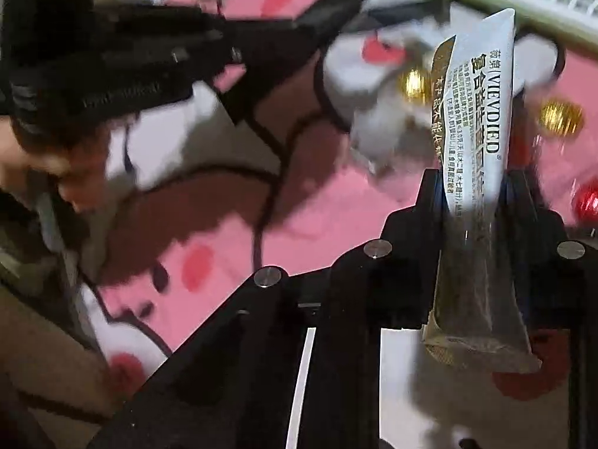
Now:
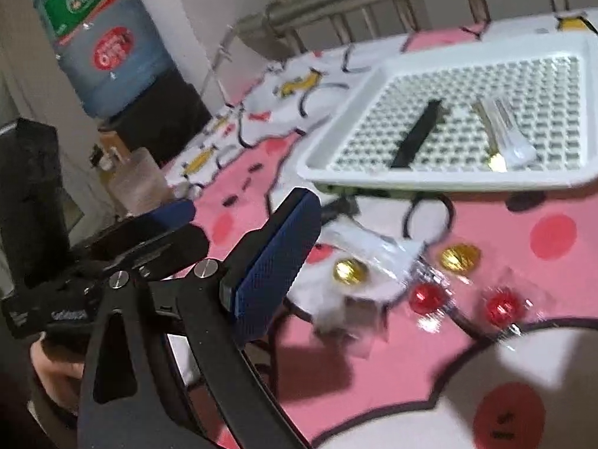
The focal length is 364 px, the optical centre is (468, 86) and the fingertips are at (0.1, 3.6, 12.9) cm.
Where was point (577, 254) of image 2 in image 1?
out of view
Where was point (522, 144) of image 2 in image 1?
out of view
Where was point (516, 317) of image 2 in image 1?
out of view
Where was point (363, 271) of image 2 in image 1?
[436, 91]
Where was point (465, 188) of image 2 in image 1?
[587, 37]
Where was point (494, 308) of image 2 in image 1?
[586, 197]
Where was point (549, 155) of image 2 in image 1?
out of view
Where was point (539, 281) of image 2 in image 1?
out of view
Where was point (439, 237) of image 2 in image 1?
[542, 83]
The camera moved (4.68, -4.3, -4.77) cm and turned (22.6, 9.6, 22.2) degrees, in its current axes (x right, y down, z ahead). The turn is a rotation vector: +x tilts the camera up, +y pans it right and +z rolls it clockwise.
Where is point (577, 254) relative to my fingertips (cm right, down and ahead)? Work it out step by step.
In image 1: out of view, so can't triangulate
Estimated depth ≈ 23.1 cm
Right of the camera ≈ 7.7 cm
Down from the camera ≈ 11.9 cm
Offset = (right, down, depth) − fingertips = (7.7, 11.9, 23.1) − (0.1, 3.6, 12.9) = (7.6, 8.3, 10.2) cm
Is that point where the fingertips would close? no
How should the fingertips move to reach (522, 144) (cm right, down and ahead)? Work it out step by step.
In image 1: out of view, so can't triangulate
Estimated depth ≈ 31.2 cm
Right of the camera = (x − centre x) × depth / focal length = (522 − 468) × 31.2 / 364 = 4.6 cm
Down from the camera = (y − centre y) × depth / focal length = (144 − 86) × 31.2 / 364 = 5.0 cm
Offset = (right, down, depth) − fingertips = (4.6, 5.0, 31.2) − (0.1, 3.6, 12.9) = (4.5, 1.4, 18.3) cm
Is that point where the fingertips would close? no
